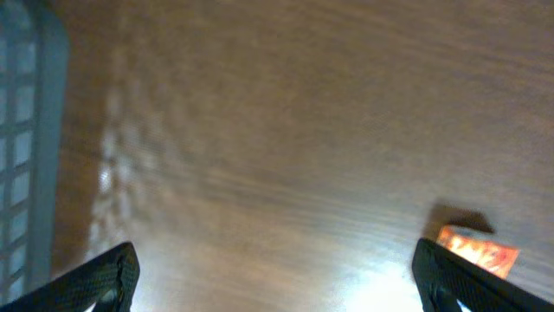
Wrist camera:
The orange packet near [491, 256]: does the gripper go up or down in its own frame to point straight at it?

Down.

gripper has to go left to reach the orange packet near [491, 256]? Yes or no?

No.

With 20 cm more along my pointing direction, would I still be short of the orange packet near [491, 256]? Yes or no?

No.

